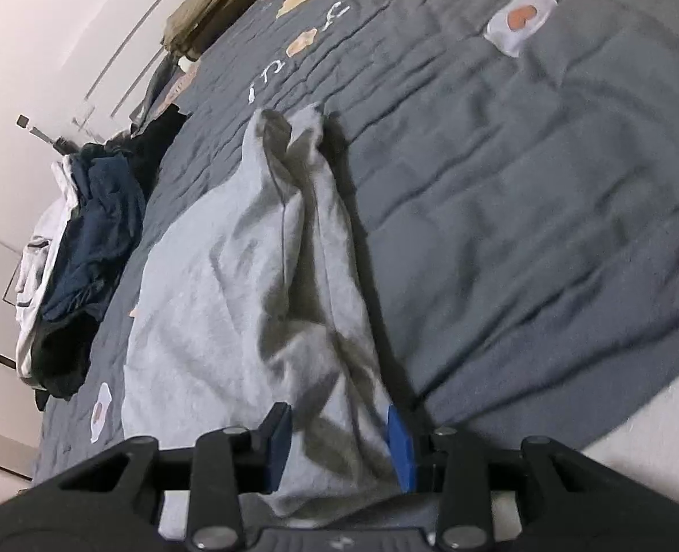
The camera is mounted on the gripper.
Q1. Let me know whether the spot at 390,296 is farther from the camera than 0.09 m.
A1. Yep

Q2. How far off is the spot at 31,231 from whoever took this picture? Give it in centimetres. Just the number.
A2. 201.8

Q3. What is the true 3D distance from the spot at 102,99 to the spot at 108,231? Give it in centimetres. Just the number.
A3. 148.2

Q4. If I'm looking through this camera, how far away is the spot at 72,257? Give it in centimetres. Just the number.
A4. 60.2

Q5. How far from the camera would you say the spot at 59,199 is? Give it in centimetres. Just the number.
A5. 119.0

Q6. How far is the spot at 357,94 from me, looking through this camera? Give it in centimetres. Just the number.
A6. 33.7

